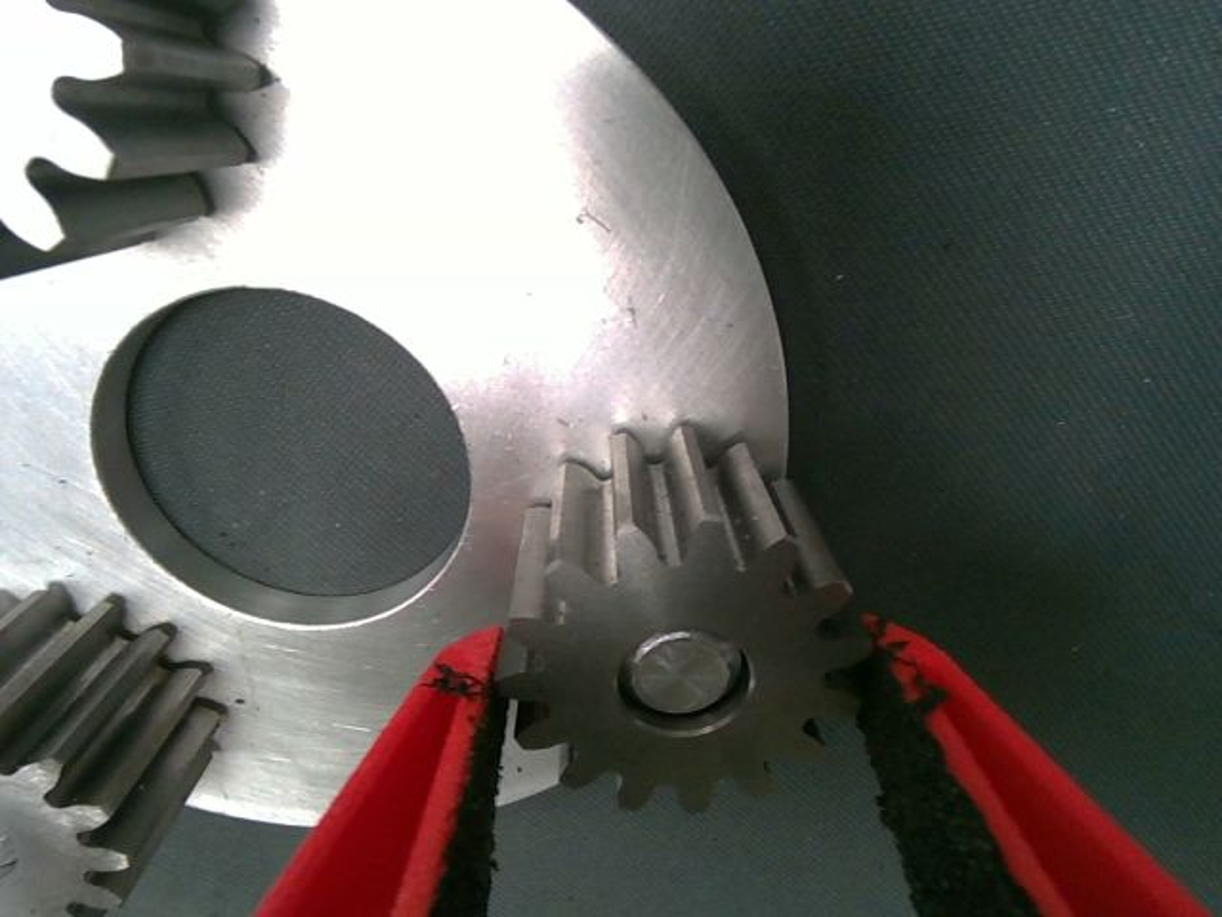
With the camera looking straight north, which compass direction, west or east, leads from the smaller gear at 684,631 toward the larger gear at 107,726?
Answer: west
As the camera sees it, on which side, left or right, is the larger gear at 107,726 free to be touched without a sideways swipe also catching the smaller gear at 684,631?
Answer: left
